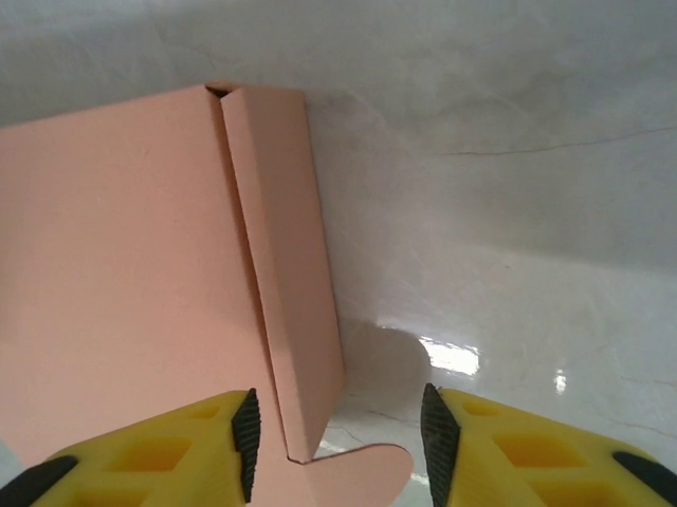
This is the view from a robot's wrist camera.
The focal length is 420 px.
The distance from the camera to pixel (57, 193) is 0.112 metres.
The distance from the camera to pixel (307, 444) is 0.116 metres.
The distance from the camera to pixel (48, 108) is 0.156 metres.
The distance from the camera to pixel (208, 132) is 0.090 metres.
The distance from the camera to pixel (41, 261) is 0.125 metres.
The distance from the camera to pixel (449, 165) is 0.118 metres.
